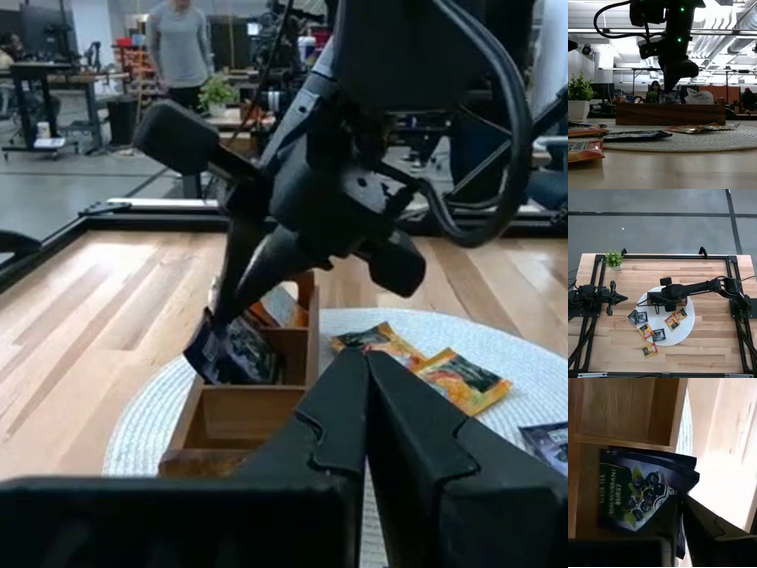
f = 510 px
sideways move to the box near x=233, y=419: 2.7 in to the left
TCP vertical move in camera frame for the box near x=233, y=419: down
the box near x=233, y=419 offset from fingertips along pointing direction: 6.8 in
